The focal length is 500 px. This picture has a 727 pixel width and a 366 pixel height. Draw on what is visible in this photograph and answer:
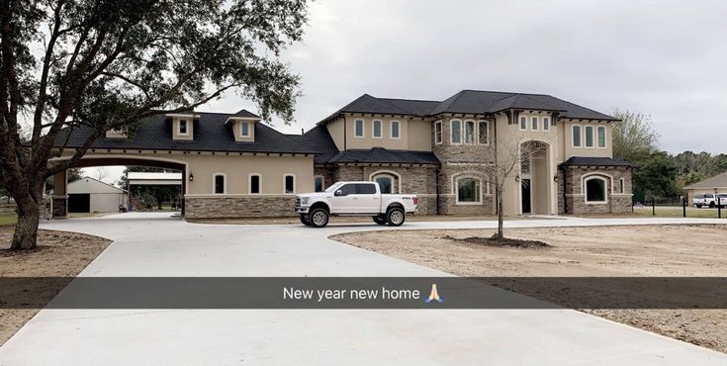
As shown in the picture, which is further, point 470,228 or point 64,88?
point 470,228

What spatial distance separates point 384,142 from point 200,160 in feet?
37.8

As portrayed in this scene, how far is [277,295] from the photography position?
6844 millimetres

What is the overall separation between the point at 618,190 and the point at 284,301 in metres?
33.5

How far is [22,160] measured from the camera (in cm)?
1332

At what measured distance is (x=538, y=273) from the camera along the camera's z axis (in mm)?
9055

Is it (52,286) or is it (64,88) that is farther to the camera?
(64,88)

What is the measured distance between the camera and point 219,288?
739 cm

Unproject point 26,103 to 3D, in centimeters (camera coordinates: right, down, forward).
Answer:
(-1007, -238, 1500)

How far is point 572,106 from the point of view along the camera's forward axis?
36281mm

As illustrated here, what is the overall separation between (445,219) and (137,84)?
56.1ft

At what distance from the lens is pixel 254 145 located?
28.7 meters

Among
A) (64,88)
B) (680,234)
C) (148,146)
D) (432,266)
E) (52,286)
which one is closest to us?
(52,286)

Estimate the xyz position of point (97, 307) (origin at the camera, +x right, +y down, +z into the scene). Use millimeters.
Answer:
(-3312, 1545, 6254)

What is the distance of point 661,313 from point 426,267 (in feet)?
13.1

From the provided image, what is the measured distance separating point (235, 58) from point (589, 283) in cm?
1107

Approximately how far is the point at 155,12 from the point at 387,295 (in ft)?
31.8

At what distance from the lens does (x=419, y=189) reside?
31594mm

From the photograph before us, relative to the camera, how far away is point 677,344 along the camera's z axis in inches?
181

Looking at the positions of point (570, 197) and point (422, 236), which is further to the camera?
point (570, 197)

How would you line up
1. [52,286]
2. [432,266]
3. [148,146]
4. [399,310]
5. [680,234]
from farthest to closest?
[148,146] → [680,234] → [432,266] → [52,286] → [399,310]

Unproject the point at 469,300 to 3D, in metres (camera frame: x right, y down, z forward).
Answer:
(1.36, 1.51, 6.47)

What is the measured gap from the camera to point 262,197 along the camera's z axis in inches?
1128
